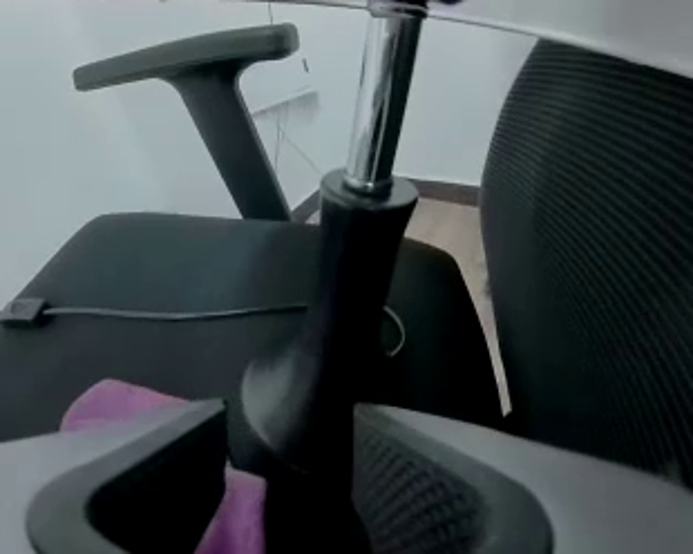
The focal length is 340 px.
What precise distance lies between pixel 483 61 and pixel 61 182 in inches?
45.26

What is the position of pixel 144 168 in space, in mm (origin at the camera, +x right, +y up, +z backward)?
(-568, 303, -811)

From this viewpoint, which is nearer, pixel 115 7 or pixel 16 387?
pixel 16 387

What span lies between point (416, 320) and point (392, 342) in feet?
0.079

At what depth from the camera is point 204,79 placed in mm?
244

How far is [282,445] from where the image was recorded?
162 mm

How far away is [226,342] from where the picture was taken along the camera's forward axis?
215 mm

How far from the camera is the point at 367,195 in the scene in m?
0.097

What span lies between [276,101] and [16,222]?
83.4 cm

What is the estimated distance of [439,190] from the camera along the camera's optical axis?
108.2cm

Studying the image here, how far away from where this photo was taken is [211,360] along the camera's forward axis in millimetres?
206

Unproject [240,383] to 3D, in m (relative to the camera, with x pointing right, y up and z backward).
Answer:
(-0.063, -0.066, -0.194)

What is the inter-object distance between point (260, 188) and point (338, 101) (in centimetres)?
85.4

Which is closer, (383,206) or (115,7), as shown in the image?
(383,206)

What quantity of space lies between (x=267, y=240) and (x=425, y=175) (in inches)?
36.27

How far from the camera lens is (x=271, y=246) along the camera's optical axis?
27.8cm

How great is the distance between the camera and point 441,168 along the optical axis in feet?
3.423

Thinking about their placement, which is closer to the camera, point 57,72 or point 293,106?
point 57,72

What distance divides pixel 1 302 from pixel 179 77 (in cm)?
85.1

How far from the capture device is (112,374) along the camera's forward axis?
0.657 feet

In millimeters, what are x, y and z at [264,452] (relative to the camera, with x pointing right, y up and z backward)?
(-40, -93, -165)

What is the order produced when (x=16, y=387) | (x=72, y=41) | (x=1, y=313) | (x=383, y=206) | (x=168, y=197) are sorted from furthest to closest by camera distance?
(x=168, y=197) > (x=72, y=41) > (x=1, y=313) > (x=16, y=387) > (x=383, y=206)

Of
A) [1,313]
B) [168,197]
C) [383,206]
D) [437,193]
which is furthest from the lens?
[437,193]
